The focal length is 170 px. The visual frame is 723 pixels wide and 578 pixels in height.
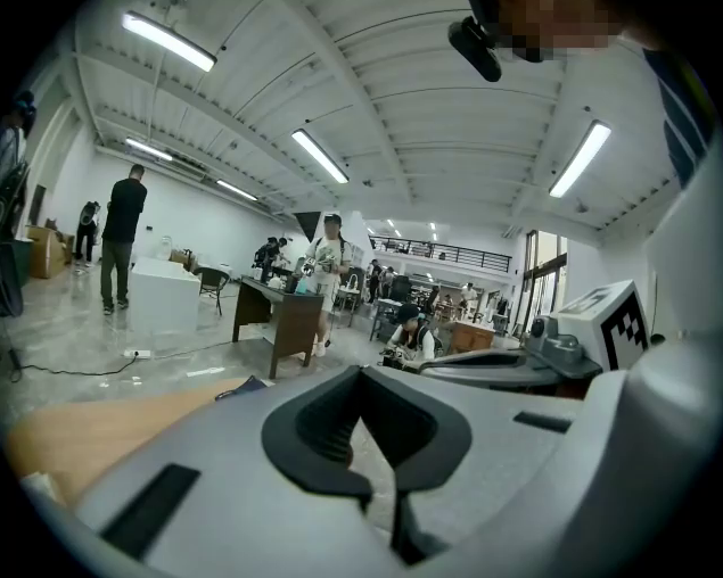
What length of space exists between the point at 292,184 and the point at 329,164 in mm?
2009

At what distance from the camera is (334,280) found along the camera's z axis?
1.789 metres

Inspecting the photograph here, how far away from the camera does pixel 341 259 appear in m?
1.759

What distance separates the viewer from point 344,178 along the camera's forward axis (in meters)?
2.470

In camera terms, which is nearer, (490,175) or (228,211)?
(490,175)

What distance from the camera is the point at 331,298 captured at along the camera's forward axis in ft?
5.950

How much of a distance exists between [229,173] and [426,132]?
415.0 cm

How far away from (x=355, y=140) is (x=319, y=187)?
1727 mm

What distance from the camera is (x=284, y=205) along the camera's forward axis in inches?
170.41

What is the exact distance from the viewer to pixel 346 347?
247.4cm

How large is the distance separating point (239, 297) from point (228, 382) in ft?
4.323

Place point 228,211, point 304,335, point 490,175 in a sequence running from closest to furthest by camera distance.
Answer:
point 304,335, point 490,175, point 228,211

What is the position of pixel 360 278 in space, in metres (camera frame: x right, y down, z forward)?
(-0.026, -0.246, 3.843)

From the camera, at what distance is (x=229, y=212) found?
3.888 m

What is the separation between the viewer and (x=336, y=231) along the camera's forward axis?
173.9 cm

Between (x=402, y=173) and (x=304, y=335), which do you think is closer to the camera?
(x=304, y=335)

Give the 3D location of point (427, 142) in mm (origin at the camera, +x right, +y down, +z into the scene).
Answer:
(847, -1853, 1680)

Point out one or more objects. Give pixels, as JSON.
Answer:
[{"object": "tabletop", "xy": [89, 436]}]
